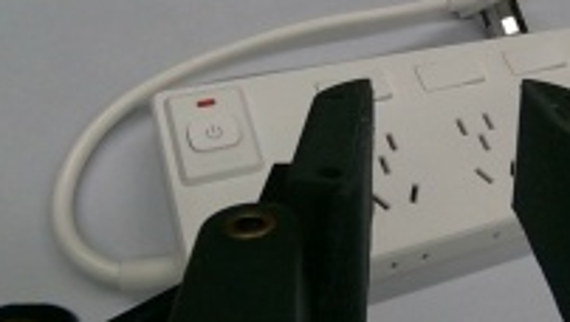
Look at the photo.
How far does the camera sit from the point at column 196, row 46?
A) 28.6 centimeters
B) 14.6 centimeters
A)
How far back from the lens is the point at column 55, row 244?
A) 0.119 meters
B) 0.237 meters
B)
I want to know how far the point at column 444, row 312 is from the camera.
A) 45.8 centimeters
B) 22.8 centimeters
B)
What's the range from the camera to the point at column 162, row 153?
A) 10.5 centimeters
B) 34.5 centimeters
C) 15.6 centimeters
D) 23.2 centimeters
D)
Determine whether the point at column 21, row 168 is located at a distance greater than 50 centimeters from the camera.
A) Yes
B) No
B)
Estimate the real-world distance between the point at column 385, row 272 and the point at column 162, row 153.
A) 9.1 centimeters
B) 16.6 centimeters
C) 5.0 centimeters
A)
